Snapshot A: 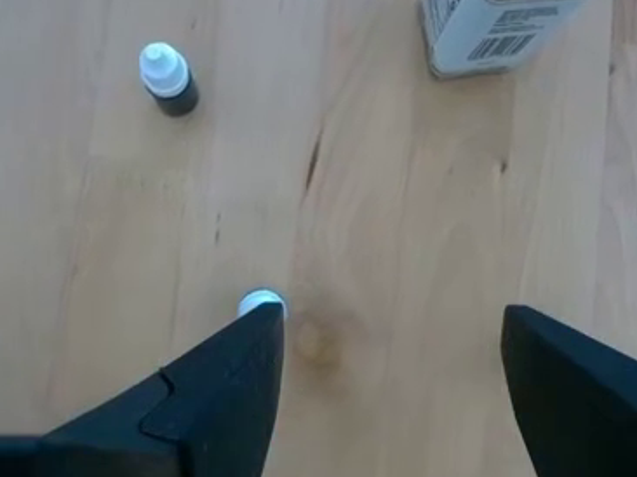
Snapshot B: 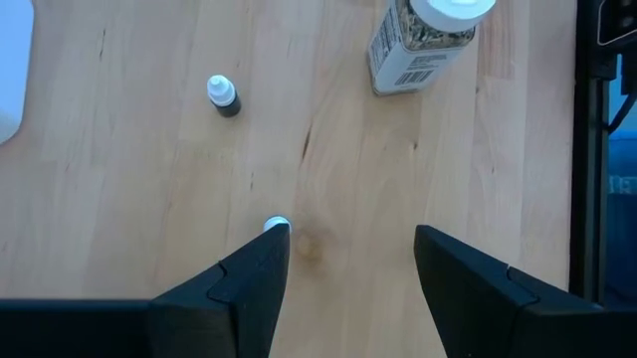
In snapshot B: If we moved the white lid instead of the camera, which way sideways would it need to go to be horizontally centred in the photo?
right
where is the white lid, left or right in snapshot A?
left
